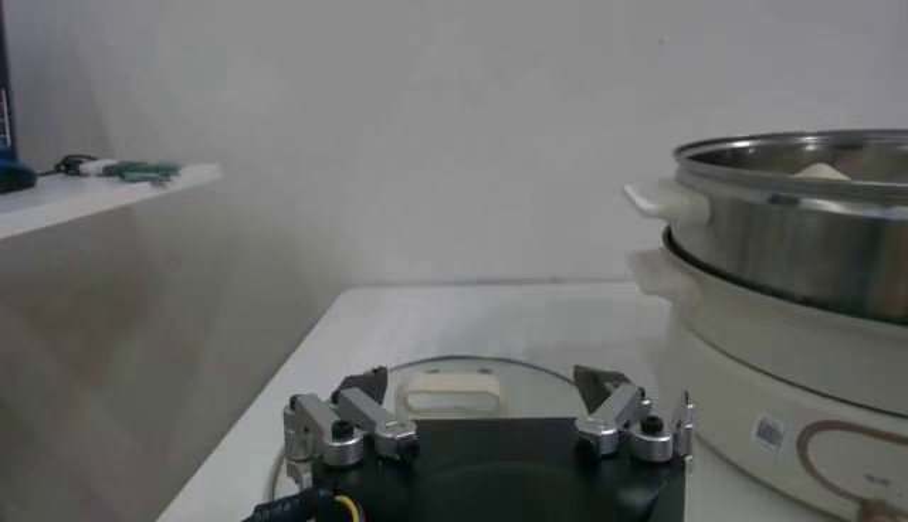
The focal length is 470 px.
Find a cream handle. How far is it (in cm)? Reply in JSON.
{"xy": [663, 200], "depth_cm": 33.5}
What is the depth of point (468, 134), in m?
0.640
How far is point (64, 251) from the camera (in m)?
0.745
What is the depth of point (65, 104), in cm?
67.5
